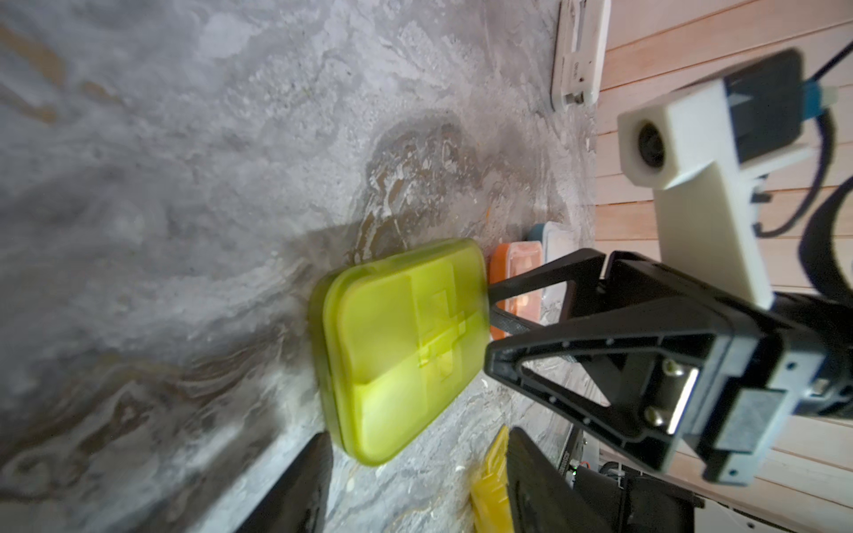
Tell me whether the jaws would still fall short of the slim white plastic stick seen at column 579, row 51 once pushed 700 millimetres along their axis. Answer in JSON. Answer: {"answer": false}
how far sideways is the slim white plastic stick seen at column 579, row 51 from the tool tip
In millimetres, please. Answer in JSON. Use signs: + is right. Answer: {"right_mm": 148}
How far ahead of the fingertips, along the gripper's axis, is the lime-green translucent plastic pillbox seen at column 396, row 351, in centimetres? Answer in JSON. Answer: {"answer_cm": 2.4}
